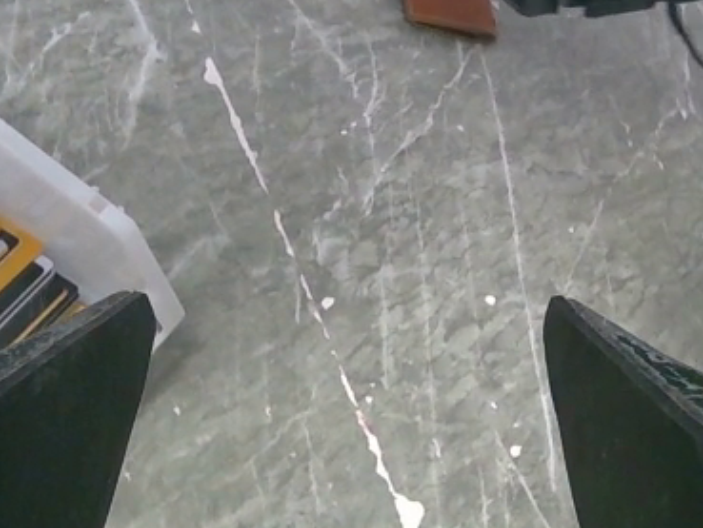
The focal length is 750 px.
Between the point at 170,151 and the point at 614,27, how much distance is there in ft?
1.408

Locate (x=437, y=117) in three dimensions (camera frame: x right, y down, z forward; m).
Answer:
(0.061, -0.105, 0.528)

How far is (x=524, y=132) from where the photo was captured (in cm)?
55.5

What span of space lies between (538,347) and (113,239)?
11.00 inches

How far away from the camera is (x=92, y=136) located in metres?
0.423

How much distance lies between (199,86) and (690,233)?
39.1 cm

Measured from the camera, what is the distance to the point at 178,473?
14.65 inches

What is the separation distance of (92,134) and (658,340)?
0.398 metres

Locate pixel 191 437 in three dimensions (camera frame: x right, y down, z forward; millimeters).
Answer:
(-80, 86, 381)

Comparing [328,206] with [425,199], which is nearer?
[328,206]

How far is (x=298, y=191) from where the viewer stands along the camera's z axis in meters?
0.460

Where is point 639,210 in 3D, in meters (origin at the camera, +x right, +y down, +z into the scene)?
(0.223, -0.041, 0.568)

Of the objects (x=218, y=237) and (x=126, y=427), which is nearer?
(x=126, y=427)

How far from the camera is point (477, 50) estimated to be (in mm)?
571

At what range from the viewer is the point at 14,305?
35.8 centimetres

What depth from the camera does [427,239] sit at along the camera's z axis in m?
0.483

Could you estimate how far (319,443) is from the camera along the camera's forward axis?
0.404 m

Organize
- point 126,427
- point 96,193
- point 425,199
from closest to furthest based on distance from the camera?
1. point 126,427
2. point 96,193
3. point 425,199

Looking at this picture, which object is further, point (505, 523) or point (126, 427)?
point (505, 523)

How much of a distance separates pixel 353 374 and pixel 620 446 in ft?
1.041

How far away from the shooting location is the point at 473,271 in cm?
48.6

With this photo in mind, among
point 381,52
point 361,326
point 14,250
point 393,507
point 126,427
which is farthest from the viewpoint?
point 381,52

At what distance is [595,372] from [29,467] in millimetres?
89
